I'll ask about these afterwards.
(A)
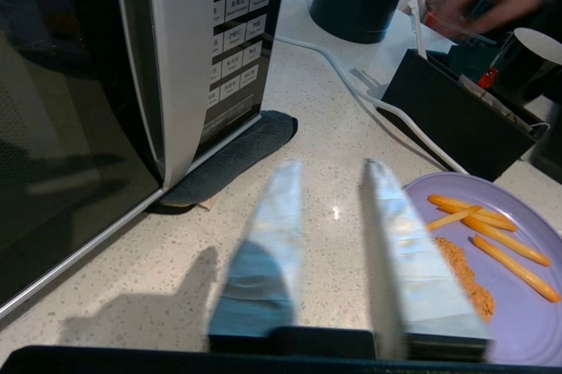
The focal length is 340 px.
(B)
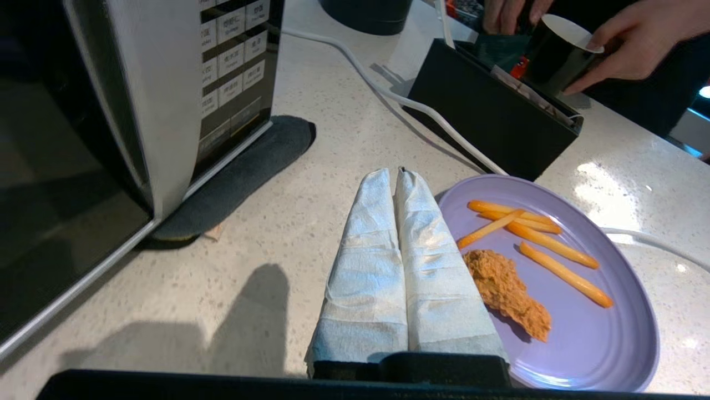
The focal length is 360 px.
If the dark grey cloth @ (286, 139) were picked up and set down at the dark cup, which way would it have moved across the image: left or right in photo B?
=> Right
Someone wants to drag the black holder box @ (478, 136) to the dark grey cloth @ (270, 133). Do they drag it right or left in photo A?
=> Left
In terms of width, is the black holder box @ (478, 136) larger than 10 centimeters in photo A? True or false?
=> False
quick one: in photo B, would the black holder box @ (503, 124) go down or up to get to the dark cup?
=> Up
